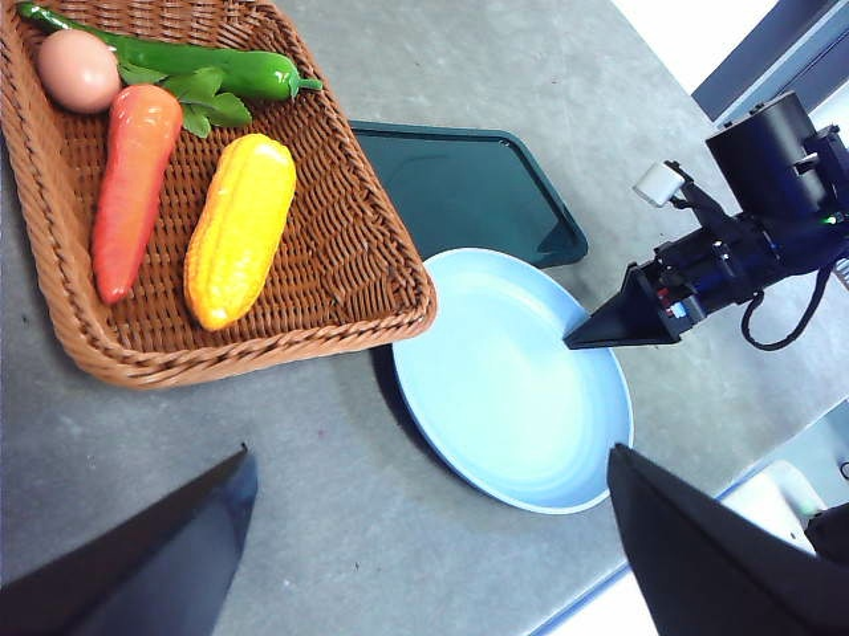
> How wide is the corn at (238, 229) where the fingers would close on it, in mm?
44mm
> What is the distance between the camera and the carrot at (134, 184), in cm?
32.5cm
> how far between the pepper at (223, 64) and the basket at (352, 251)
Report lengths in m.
0.150m
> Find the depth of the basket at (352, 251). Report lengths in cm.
39.0cm
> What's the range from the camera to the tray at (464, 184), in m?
0.551m
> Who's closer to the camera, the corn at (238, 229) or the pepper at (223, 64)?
the corn
